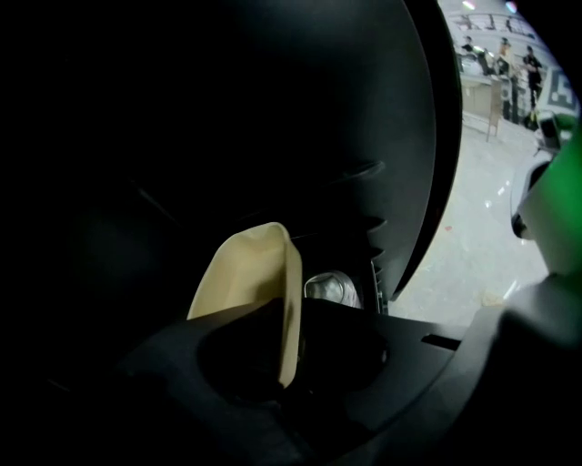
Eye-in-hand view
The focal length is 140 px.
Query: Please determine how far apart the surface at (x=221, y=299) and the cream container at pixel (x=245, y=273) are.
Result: Just about 44 millimetres.
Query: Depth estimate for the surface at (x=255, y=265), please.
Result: Around 152 millimetres.
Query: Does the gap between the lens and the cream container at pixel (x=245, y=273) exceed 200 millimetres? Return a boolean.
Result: False
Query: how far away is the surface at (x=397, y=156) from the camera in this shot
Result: About 87 millimetres from the camera.
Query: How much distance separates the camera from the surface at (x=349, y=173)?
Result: 104 millimetres or so.
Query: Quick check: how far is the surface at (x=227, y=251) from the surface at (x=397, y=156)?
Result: Roughly 194 millimetres.
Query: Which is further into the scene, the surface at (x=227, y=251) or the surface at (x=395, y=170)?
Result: Probably the surface at (x=227, y=251).
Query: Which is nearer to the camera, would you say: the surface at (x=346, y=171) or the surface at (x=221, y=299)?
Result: The surface at (x=346, y=171) is the nearer one.
